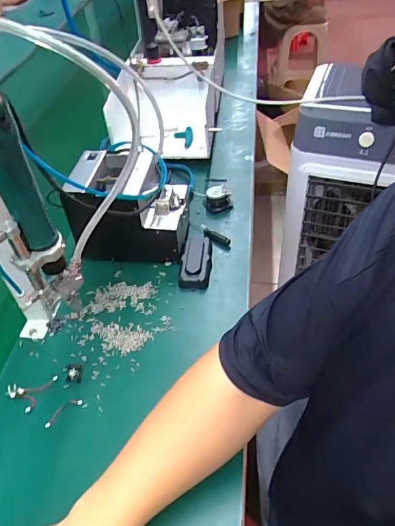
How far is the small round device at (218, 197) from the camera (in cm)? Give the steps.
Endpoints: (218, 185), (218, 213)
True span ≈ 5.7 cm
Apparent span = 213 - 185 = 28 px
Focal length ≈ 420 px
Depth = focal length * true span / apparent span = 420 * 5.7 / 28 = 85.5 cm
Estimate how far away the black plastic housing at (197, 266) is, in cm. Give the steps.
Endpoints: (200, 236), (192, 289)
True span ≈ 9.5 cm
Apparent span = sqrt((200 - 192)^2 + (289 - 236)^2) = 54 px
Depth = focal length * true span / apparent span = 420 * 9.5 / 54 = 73.9 cm
